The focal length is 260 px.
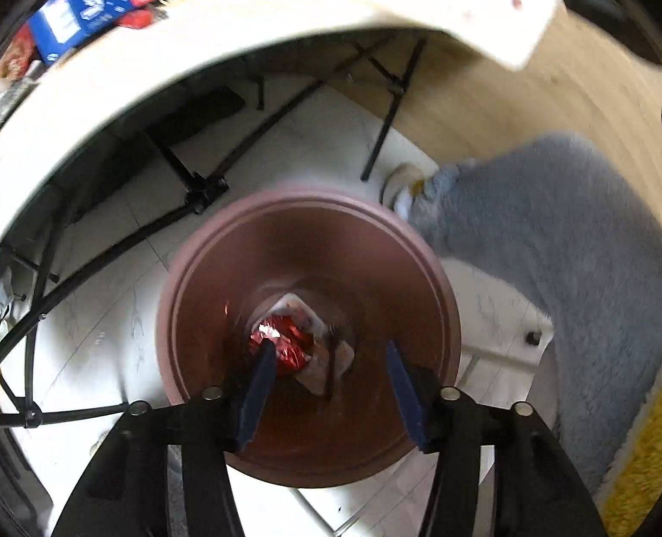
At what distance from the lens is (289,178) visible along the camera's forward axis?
24.81 inches

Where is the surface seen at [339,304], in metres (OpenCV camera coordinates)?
(0.015, 0.060, 0.437)

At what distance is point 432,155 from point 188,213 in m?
0.76

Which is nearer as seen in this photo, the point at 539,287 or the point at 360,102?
the point at 539,287

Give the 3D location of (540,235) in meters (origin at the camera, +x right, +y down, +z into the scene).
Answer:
(0.206, -0.034, 0.199)

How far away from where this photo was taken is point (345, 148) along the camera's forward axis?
70.1 centimetres

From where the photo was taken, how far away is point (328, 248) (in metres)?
0.33

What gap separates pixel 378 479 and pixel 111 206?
0.95 m

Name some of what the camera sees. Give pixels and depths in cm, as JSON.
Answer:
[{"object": "round brown bin", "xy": [228, 290], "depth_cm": 27.9}, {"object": "crumpled red foil wrapper", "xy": [289, 338], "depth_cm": 37.4}, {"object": "white wrapper", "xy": [314, 373], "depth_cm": 41.0}]

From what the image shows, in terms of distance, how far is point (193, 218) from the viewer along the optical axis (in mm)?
558

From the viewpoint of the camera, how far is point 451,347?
0.21 meters

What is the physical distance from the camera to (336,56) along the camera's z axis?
0.65 metres

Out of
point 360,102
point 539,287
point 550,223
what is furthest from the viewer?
point 360,102

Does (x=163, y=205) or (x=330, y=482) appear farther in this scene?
(x=163, y=205)

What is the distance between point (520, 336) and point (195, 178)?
2.811 feet

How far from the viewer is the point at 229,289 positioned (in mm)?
281

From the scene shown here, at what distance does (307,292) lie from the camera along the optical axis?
44.3 cm

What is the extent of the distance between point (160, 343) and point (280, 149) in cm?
61.9
